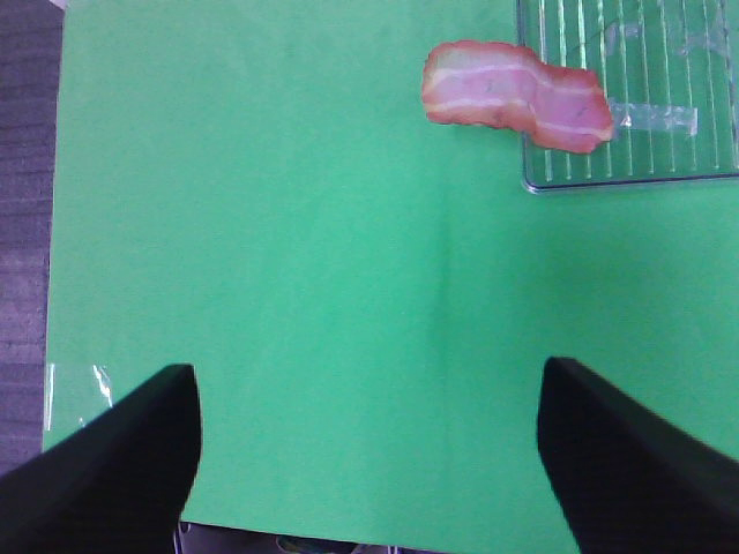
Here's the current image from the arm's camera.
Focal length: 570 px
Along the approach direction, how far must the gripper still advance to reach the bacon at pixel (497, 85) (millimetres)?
About 197 millimetres along the axis.

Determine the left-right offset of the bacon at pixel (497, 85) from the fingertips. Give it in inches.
2.7 inches to the right to line up with the bacon at pixel (497, 85).

